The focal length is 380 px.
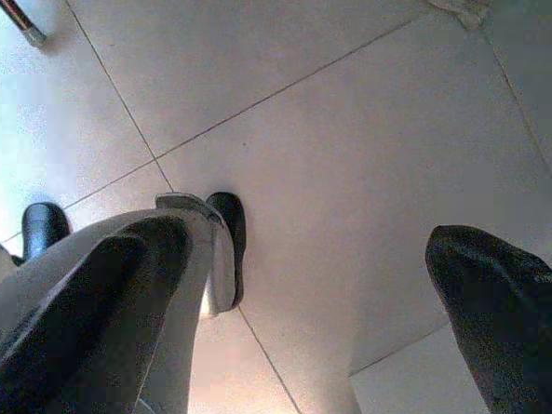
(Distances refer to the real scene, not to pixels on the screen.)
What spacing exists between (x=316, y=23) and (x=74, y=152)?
42.9 cm

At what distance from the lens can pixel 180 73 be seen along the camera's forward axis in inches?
22.96

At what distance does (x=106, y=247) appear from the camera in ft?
0.247

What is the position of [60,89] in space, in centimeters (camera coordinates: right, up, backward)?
(-33.3, 18.1, -58.3)

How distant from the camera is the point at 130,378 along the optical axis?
0.074 metres

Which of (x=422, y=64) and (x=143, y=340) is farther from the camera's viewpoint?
(x=422, y=64)

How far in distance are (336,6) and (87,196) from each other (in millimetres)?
495

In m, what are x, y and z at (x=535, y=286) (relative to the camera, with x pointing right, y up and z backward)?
(0.046, -0.014, -0.065)

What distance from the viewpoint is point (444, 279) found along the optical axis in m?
0.092

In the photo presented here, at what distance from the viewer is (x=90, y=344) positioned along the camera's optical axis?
6.1 cm

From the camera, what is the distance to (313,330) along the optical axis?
0.646 meters

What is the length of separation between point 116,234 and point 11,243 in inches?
26.35

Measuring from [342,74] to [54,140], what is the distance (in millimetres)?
464

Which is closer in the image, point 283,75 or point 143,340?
point 143,340

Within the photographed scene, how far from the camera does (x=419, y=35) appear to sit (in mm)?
594

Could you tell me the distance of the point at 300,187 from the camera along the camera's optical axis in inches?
24.13

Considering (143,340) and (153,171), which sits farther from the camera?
(153,171)

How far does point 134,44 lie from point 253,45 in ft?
0.596

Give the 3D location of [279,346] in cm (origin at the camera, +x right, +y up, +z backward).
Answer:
(0.6, -24.1, -64.9)

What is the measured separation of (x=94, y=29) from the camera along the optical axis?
0.571 meters

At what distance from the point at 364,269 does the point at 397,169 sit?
0.176 metres
